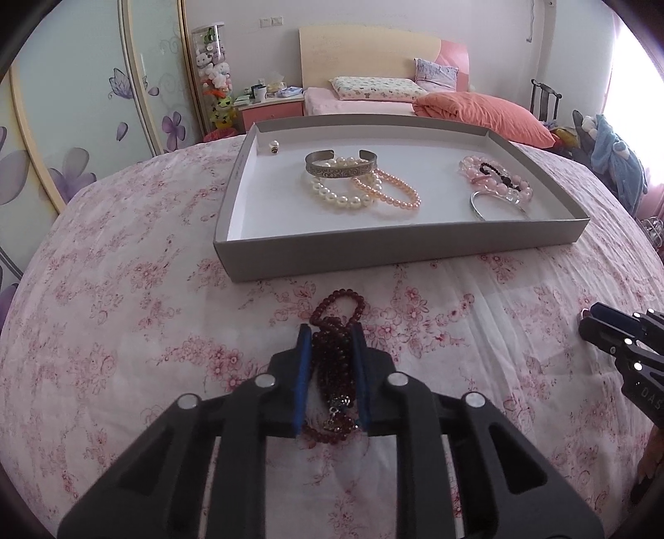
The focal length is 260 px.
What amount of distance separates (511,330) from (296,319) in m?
0.132

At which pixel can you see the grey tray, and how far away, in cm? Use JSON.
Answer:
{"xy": [373, 248], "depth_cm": 14.1}

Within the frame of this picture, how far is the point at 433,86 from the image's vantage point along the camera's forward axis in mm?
1518

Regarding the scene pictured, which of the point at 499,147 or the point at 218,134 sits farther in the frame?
the point at 218,134

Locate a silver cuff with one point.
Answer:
[341, 166]

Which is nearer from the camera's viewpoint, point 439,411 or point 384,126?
point 439,411

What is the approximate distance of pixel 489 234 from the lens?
0.143 m

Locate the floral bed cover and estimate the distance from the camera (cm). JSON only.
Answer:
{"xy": [124, 290], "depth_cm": 14.8}

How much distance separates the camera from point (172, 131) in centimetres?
124.3

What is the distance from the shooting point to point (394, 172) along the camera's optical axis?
0.757ft

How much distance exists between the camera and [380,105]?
1329 mm

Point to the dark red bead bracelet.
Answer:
(335, 361)

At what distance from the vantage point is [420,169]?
0.777 feet

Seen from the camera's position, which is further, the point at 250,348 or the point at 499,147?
the point at 499,147

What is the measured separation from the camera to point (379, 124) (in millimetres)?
273

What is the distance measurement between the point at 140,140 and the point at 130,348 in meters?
1.394

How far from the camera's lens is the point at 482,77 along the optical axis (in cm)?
162.4

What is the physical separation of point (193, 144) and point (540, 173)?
209.8cm

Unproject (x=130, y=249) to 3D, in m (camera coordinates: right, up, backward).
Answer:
(-0.178, 0.019, -0.175)

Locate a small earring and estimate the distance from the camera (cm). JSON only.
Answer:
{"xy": [273, 146], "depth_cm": 25.9}

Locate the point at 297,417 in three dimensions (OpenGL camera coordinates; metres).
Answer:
(-0.010, -0.043, -0.066)

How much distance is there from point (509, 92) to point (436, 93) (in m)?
1.802

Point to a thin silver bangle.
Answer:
[482, 207]
